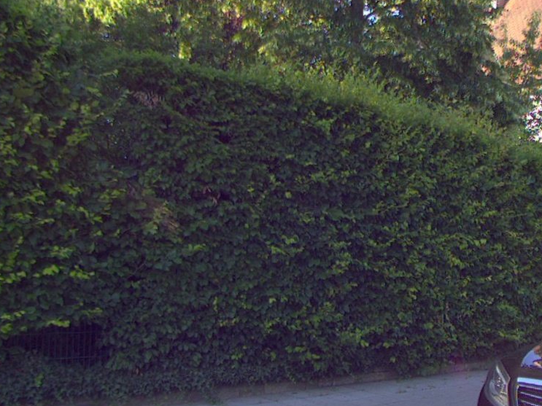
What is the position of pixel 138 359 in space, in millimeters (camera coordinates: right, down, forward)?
(-1120, 1280, 6079)

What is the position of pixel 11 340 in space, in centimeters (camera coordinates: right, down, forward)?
(-204, 105, 571)

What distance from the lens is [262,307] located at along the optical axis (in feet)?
22.2

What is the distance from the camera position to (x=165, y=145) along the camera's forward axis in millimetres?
6160

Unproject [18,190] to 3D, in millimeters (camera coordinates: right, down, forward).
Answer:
(-1824, -77, 5338)

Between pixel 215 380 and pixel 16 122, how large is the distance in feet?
9.25

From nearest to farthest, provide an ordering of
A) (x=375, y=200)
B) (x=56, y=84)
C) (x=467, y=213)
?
(x=56, y=84), (x=375, y=200), (x=467, y=213)

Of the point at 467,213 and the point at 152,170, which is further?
the point at 467,213

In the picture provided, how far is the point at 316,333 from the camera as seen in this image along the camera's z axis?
7.15 meters

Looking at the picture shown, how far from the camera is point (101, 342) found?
6376 mm

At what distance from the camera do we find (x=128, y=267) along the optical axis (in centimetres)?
598

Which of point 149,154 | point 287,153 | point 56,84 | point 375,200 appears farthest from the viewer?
point 375,200

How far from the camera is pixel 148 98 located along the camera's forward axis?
20.1 ft

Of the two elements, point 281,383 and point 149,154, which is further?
point 281,383

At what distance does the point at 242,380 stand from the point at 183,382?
701 millimetres

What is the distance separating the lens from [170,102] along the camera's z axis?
20.4 feet

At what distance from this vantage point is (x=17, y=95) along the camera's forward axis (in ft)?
17.4

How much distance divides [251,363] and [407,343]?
7.38ft

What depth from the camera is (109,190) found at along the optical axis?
5799 millimetres

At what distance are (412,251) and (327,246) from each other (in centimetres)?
125

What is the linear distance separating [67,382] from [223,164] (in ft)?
7.14

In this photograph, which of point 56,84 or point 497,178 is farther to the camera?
point 497,178

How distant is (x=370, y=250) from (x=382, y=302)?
0.70m
